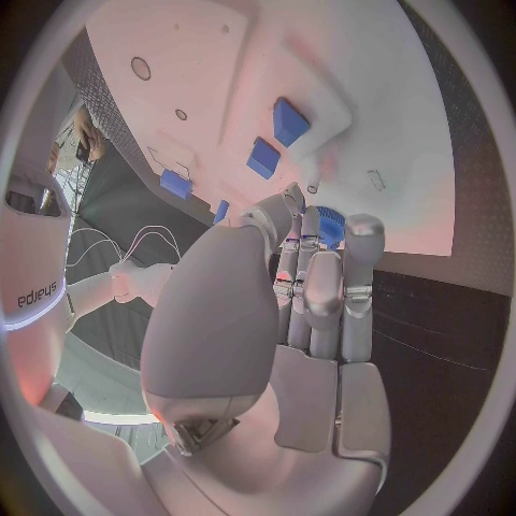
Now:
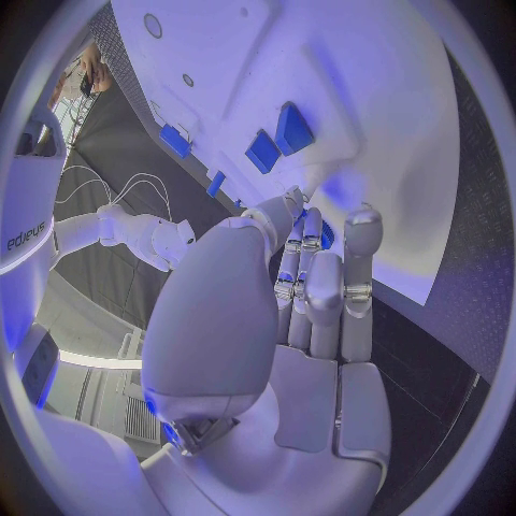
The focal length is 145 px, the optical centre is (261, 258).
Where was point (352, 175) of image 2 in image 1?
[351, 149]
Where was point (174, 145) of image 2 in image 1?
[176, 188]
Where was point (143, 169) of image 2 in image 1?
[149, 223]
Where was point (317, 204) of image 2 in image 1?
[325, 196]
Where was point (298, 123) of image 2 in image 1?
[292, 113]
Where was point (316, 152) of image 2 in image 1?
[313, 137]
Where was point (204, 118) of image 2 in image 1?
[201, 151]
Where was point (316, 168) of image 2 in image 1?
[317, 157]
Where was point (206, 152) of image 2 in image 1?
[207, 186]
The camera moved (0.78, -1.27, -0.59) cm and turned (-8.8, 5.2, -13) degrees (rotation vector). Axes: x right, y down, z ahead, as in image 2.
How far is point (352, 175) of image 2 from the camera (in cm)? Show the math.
Same point in image 1: (351, 149)
Lens distortion: too large to triangulate
Depth by eye ≈ 8.2 cm
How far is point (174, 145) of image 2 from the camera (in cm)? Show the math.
Same point in image 1: (176, 188)
Lens distortion: too large to triangulate
Depth by eye ≈ 21.1 cm
